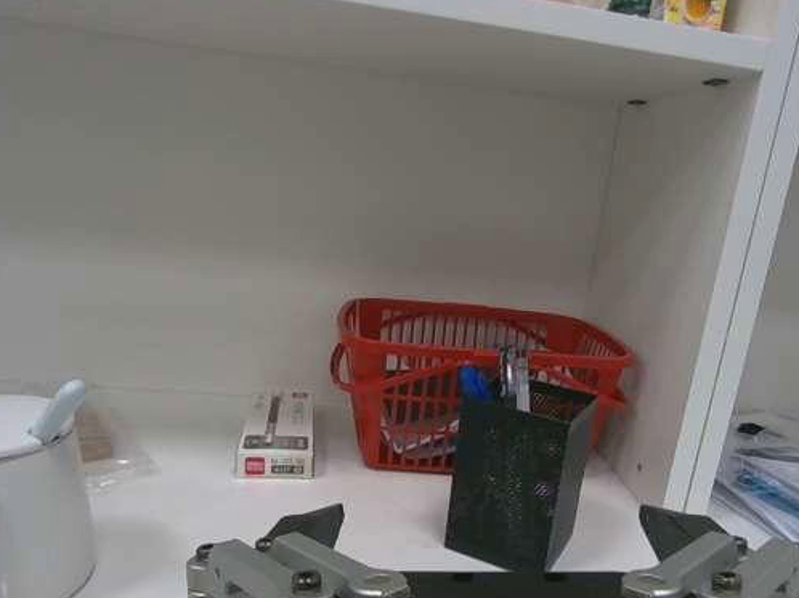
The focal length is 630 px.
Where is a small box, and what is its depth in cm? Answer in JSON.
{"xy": [275, 448], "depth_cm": 49.1}
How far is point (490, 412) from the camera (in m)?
0.386
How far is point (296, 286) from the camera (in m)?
0.622
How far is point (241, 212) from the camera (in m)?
0.593
